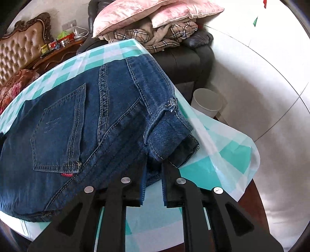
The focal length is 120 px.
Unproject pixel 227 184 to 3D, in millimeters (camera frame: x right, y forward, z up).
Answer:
(85, 113, -66)

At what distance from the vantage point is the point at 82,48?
456 millimetres

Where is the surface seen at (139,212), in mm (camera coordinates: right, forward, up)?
(-17, 101, -86)

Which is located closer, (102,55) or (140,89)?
(140,89)

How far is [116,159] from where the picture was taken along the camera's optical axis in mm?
111

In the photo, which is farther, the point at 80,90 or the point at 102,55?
the point at 102,55

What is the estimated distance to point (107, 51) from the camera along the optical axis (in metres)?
0.309

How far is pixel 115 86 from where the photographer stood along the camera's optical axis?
14.4 centimetres

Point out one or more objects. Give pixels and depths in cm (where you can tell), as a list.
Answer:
- jeans [81, 124]: 12.7 cm
- pale plastic bin [207, 101]: 83.0 cm
- wooden side table [58, 52]
- flowered bedspread [13, 87]
- crumpled plaid blanket [160, 36]: 53.2 cm
- black leather armchair [186, 61]: 62.6 cm

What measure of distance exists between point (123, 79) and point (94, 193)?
13.9cm

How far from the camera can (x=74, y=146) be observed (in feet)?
0.369

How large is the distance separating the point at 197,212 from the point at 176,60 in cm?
71.4

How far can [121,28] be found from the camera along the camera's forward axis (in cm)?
46.4

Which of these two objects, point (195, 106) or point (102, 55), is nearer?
point (102, 55)

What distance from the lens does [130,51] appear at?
29.1 centimetres

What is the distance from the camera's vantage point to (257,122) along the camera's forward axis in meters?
0.550

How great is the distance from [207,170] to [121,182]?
0.318ft

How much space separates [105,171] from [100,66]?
156 millimetres
